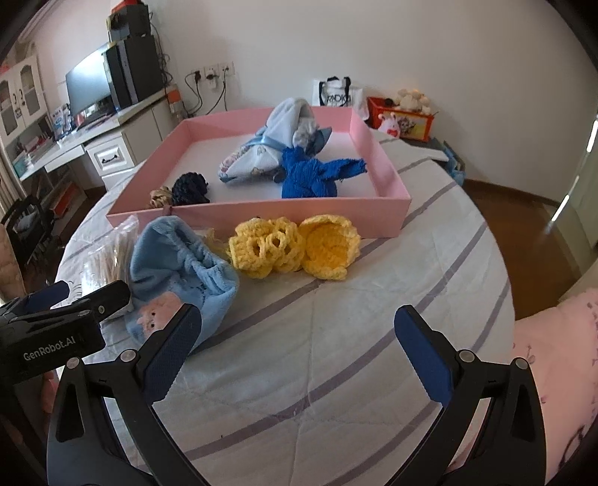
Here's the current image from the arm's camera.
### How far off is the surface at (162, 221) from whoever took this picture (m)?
Estimated at 0.142 m.

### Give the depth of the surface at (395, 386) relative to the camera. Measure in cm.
Looks like 11.9 cm.

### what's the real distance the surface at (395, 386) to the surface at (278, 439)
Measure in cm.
About 8.2 cm.

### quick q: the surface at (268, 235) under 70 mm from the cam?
No

